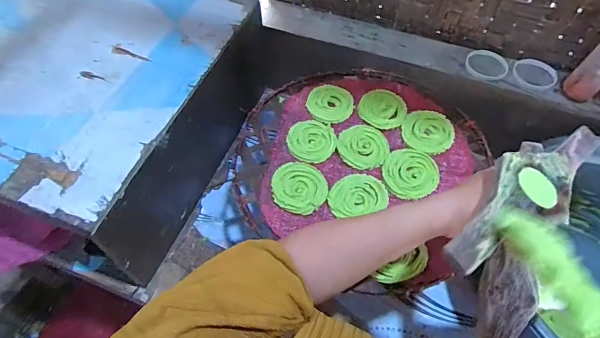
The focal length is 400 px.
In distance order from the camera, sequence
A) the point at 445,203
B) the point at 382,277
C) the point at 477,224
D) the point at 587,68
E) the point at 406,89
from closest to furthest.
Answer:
the point at 477,224 → the point at 445,203 → the point at 382,277 → the point at 406,89 → the point at 587,68

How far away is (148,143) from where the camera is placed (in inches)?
22.73

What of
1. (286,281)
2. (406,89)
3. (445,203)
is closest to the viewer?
(286,281)

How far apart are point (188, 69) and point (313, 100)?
0.698 ft

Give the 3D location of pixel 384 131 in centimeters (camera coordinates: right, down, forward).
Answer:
(13.5, -6.0, 63.7)

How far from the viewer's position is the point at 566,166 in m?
0.392

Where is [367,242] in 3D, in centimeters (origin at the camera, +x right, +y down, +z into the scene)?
(7.0, 7.6, 41.6)

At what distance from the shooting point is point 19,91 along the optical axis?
624mm

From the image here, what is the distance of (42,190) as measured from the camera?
1.729 ft

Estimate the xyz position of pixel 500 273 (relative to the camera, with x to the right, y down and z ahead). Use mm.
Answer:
(208, 108, 412)

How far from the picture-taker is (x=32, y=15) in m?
0.726

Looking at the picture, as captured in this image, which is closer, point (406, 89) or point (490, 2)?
point (406, 89)

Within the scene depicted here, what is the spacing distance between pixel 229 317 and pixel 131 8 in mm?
668

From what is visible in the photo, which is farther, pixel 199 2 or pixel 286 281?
pixel 199 2

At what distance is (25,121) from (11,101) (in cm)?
4.8

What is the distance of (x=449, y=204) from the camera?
15.76 inches

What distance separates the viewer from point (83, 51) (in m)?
0.681

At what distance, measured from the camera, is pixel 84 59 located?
0.671 metres

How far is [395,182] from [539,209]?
24.4 centimetres

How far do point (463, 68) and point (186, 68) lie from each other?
589 mm

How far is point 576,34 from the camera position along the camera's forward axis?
0.805 m

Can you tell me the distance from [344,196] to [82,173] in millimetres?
364

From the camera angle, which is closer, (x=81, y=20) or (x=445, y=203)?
(x=445, y=203)
